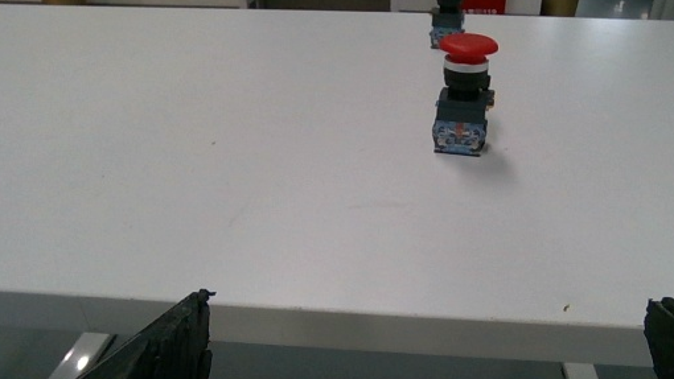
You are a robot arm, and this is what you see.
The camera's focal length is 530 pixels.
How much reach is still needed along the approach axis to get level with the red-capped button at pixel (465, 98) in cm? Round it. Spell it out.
Twenty-six centimetres
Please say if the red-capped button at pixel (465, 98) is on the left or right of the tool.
Right
